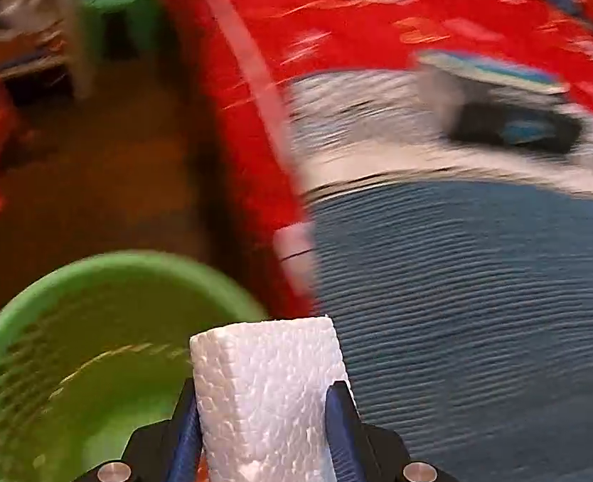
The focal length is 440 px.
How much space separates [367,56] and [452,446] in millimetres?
412

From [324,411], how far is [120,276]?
297mm

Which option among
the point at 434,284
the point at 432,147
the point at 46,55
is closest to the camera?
the point at 434,284

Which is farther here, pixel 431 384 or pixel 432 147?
pixel 432 147

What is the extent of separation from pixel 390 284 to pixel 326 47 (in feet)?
1.106

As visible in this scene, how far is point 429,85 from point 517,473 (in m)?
0.316

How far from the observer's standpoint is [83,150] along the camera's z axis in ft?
3.630

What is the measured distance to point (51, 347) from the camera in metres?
0.362

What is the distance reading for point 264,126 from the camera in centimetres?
41.6

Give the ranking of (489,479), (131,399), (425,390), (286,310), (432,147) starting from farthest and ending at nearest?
1. (131,399)
2. (432,147)
3. (286,310)
4. (425,390)
5. (489,479)

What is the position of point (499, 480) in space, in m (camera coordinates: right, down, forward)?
(0.110, 0.122, 0.188)

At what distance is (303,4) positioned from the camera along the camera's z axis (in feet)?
1.905

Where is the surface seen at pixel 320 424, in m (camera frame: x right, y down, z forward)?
(0.007, 0.050, 0.113)

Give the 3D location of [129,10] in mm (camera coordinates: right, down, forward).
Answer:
(-573, -841, 1331)

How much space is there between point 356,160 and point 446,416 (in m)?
0.210

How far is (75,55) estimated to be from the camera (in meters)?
1.199

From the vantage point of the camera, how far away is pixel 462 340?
0.239 m

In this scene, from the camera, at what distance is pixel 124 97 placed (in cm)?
130.6

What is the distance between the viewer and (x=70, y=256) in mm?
859

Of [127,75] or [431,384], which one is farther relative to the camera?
[127,75]

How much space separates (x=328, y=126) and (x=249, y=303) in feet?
0.559

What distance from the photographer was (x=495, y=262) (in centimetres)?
26.4
